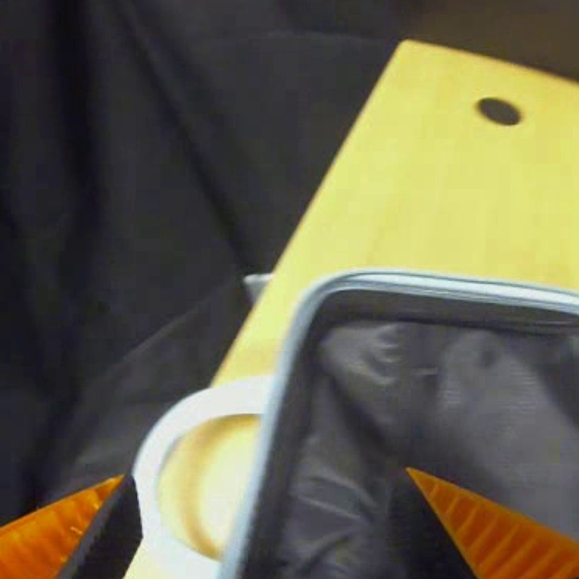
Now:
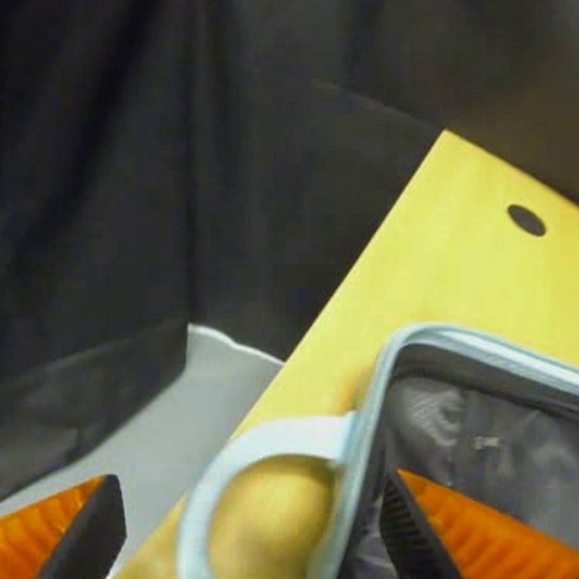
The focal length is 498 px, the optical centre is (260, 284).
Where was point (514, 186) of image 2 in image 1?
[485, 78]
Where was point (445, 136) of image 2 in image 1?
[404, 47]
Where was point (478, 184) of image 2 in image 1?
[442, 88]
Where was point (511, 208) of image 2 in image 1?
[481, 103]
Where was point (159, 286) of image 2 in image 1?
[208, 253]
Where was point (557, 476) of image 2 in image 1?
[514, 399]
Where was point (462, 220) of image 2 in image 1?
[423, 132]
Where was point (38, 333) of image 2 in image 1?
[109, 328]
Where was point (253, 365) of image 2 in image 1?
hidden
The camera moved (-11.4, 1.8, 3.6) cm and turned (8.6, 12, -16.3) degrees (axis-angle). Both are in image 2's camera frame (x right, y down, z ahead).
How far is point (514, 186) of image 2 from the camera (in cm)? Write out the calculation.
Same point in image 1: (485, 78)
Lens distortion: too large to triangulate
Estimated depth ≈ 59.1 cm
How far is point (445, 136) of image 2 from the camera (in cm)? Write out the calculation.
Same point in image 1: (404, 47)
Lens distortion: too large to triangulate
Estimated depth ≈ 64.2 cm
